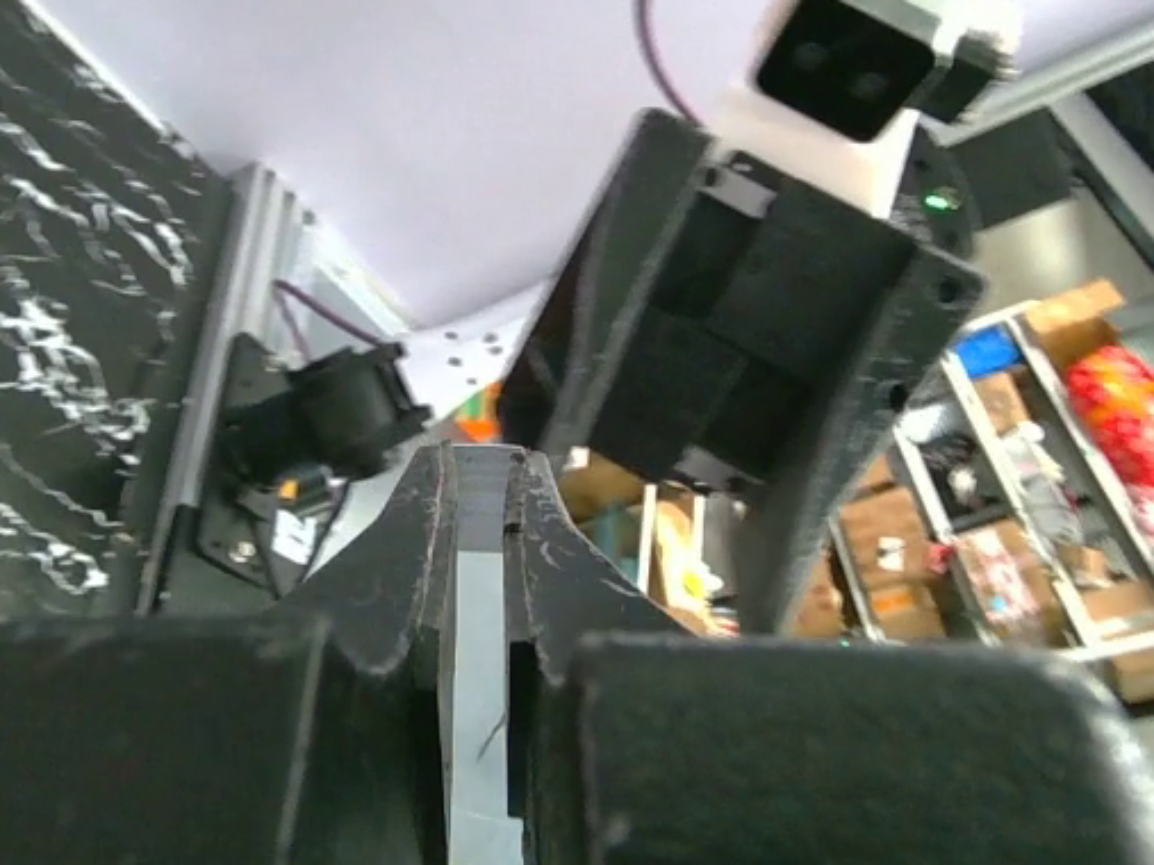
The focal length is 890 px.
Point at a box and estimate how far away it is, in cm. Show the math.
Pixel: (998, 392)
Edges: (991, 375), (1015, 427)
Size in the image = sqrt((1015 - 991)^2 + (427 - 375)^2) = 57 px
Real size ≈ 22.7 cm
Distance = focal length * real size / size in the image = 890 * 22.7 / 57 = 354.4 cm
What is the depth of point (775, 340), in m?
0.257
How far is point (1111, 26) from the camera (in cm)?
76.2
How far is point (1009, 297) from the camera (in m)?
3.779
